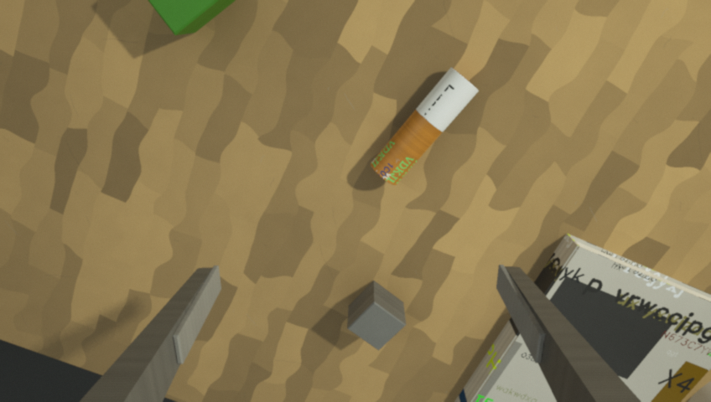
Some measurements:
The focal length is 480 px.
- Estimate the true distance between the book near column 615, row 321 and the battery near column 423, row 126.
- I get 16.7 cm.
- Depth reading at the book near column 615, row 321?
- I'd say 28.3 cm.
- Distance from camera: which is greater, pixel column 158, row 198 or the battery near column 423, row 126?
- That's pixel column 158, row 198.
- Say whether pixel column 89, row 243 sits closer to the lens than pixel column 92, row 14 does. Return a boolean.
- False
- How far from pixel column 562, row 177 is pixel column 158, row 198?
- Around 23.2 cm.
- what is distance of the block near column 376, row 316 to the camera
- The depth is 27.7 cm.
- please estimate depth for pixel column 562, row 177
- About 26.9 cm.
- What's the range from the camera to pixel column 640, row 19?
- Looks like 23.7 cm.
